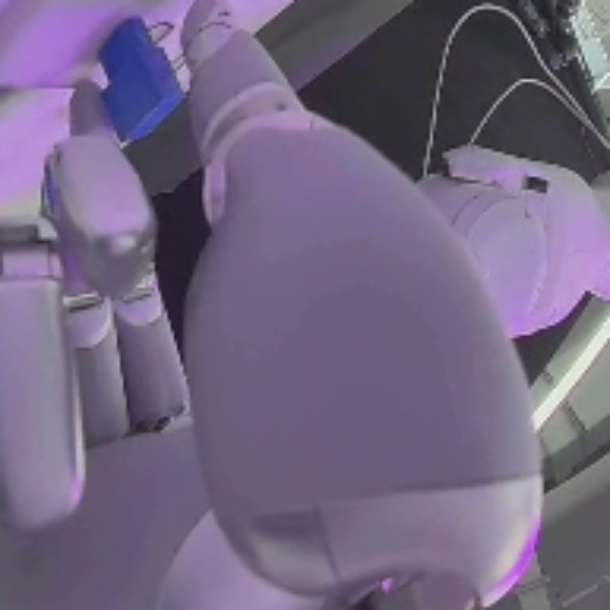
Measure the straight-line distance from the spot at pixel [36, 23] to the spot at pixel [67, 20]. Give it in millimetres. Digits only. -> 10
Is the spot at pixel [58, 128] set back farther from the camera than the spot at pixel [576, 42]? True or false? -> false
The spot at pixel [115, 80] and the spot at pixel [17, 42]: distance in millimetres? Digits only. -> 32
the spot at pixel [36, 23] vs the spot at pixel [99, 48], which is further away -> spot at pixel [99, 48]
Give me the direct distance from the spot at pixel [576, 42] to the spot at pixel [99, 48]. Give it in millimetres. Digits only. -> 715
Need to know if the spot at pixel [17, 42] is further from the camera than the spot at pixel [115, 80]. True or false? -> false
